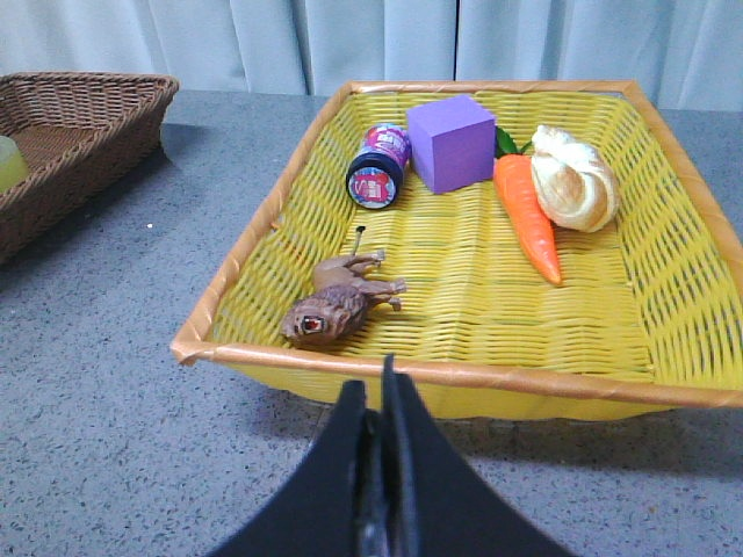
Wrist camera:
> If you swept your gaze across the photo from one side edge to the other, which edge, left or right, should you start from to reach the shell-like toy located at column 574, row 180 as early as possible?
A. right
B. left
A.
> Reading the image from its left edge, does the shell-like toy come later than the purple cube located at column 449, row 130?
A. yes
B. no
A.
